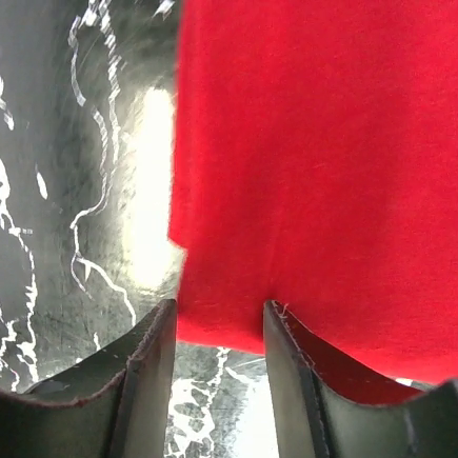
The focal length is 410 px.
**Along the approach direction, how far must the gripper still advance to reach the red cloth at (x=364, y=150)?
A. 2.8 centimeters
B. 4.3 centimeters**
A.

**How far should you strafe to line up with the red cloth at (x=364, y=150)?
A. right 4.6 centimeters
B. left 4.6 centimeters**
A.

